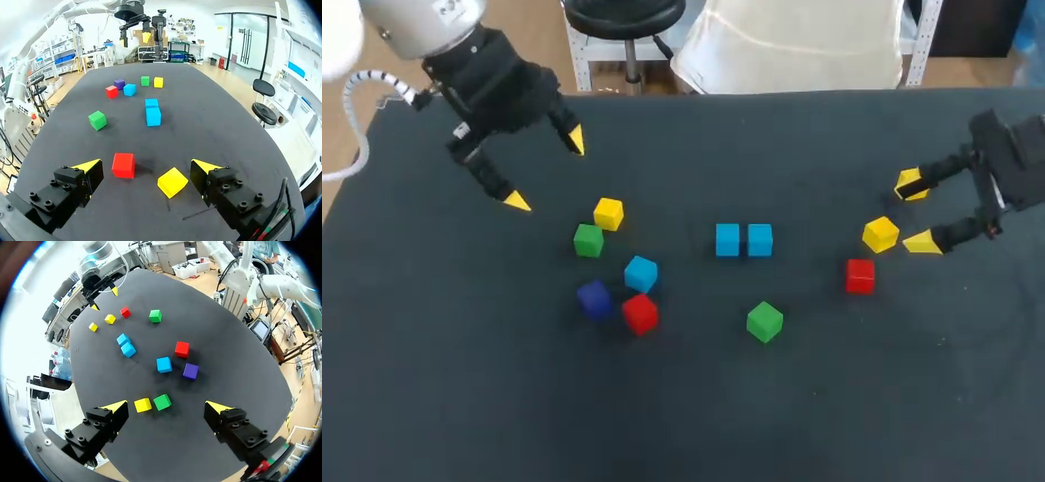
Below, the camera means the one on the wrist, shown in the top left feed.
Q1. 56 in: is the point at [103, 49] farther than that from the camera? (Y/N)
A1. Y

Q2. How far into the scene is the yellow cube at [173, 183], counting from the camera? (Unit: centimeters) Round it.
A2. 15 cm

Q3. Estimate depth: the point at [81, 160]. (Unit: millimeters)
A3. 189 mm

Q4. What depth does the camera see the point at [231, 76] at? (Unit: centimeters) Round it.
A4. 335 cm

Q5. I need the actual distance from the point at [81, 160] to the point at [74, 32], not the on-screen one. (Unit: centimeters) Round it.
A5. 462 cm

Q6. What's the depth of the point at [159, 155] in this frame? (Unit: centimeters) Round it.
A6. 22 cm

